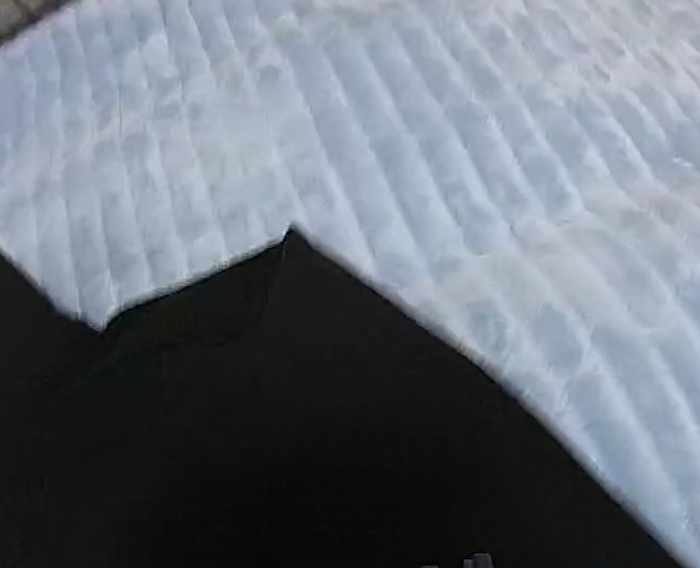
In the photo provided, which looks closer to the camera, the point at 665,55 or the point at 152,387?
the point at 152,387

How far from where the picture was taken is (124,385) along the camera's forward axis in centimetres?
23.8

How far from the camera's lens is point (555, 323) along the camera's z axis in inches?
9.38

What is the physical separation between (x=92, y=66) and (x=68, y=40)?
0.157 ft

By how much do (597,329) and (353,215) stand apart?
0.366 ft

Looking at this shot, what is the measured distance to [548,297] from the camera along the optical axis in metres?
0.244

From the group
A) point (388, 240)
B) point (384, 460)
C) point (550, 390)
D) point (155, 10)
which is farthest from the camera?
point (155, 10)

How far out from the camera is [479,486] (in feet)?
0.609

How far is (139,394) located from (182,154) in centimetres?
13.7

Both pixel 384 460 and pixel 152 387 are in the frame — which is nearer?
pixel 384 460

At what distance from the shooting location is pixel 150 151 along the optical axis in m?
0.327

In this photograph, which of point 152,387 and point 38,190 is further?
point 38,190

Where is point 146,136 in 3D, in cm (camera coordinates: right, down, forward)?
(-10.8, -8.1, 33.3)

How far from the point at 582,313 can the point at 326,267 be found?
9.9 centimetres

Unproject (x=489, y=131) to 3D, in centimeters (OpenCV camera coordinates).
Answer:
(6.2, -7.2, 29.2)

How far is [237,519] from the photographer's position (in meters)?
0.194

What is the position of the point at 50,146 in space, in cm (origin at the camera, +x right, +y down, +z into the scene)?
(-17.2, -8.5, 34.8)

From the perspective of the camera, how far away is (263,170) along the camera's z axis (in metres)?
0.303

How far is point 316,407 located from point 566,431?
0.290ft

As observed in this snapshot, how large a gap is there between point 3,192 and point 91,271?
10.2 centimetres

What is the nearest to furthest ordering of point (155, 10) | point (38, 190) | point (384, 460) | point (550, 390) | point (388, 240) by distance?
point (384, 460), point (550, 390), point (388, 240), point (38, 190), point (155, 10)

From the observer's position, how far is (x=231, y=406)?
8.59 inches

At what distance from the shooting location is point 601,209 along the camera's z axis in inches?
10.27
